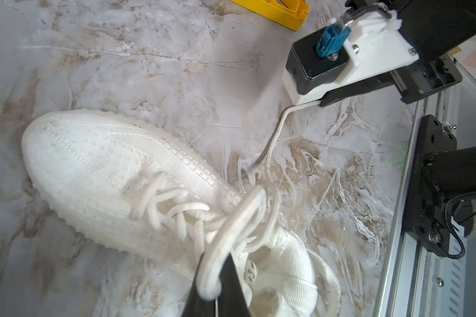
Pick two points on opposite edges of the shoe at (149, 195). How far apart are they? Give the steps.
Real span ≈ 20.7 cm
Opposite edges: (25, 131), (315, 282)
Span in the image = √((315 - 25)² + (282 - 131)²) = 327 px
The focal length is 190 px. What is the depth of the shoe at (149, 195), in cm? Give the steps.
Distance = focal length · real span / span in the image = 190 · 20.7 / 327 = 12.0 cm
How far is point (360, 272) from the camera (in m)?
0.21
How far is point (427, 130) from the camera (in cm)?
30.3
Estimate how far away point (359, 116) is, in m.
0.28
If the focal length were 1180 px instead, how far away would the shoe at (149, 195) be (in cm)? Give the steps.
Distance = focal length · real span / span in the image = 1180 · 20.7 / 327 = 74.7 cm
